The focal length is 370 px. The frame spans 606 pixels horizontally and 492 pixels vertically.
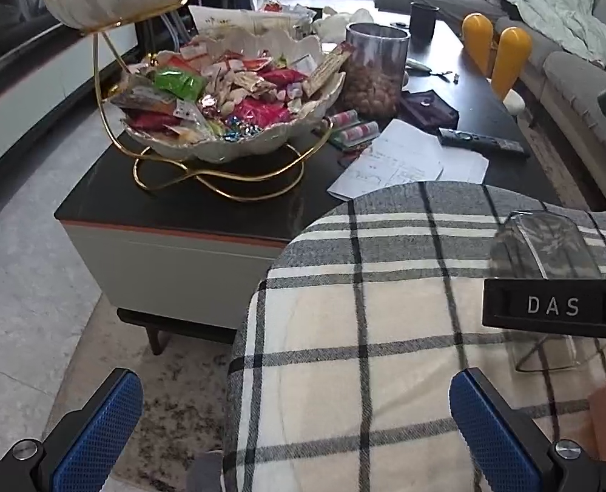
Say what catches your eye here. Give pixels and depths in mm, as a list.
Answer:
- snack bowl stand [228,108]: 406 mm
- dark coffee table [179,205]: 424 mm
- cloth [362,339]: 212 mm

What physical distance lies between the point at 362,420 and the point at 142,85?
1.448 feet

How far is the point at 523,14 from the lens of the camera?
1431 mm

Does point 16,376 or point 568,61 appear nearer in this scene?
point 16,376

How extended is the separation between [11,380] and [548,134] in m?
2.12

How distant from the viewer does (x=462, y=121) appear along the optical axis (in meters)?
0.59

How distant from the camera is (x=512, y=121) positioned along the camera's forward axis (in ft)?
2.02

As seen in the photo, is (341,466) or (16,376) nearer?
(341,466)

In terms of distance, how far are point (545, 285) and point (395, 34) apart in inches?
20.78

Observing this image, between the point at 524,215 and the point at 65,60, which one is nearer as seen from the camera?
the point at 524,215

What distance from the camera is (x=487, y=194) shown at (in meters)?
0.30

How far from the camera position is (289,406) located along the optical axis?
185mm

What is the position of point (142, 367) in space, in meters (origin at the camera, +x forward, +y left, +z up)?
(0.689, 0.330, -0.247)

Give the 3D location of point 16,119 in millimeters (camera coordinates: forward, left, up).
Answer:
(1025, 1059, 491)

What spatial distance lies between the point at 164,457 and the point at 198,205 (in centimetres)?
47.1

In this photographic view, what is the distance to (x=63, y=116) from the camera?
4.930ft

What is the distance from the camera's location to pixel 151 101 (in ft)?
1.27

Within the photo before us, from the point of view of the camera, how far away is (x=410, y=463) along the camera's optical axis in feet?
0.53
